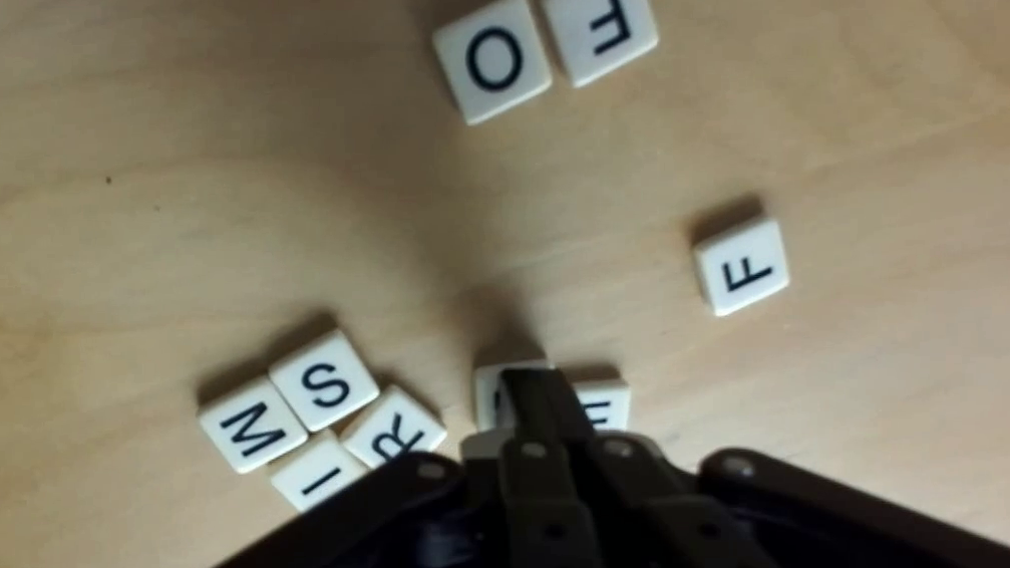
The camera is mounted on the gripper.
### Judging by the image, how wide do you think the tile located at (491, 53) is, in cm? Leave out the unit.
1.9

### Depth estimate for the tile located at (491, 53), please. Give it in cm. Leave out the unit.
14.2

